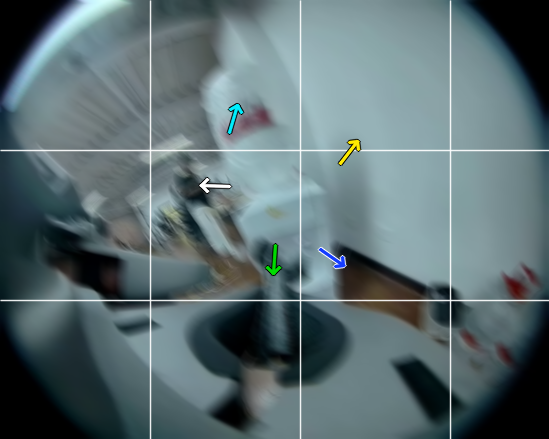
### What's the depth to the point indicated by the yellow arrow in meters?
Approx. 0.587 m.

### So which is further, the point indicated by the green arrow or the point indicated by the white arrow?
The point indicated by the white arrow.

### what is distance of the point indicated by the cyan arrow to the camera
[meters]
Approx. 0.295 m.

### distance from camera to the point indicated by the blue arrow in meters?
Approx. 1.024 m.

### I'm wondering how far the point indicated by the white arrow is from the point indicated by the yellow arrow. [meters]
Approx. 2.016 m.

